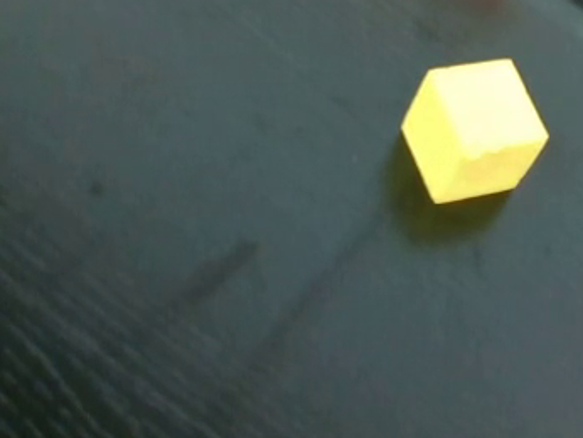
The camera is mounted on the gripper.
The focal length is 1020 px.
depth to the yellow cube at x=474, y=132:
35 centimetres
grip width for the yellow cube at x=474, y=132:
5 centimetres
